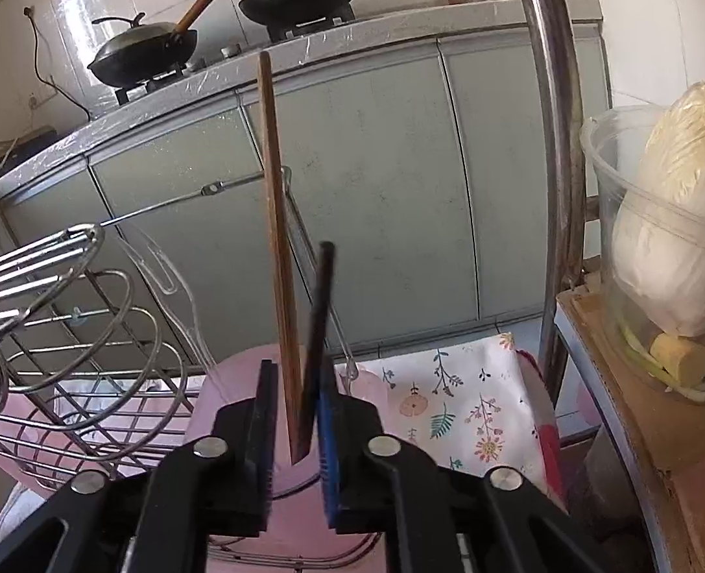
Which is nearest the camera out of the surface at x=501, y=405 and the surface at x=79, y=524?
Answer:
The surface at x=79, y=524.
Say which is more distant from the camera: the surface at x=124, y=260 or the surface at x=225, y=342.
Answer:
The surface at x=225, y=342 is further away.
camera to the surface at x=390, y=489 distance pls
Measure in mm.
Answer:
71 mm from the camera.
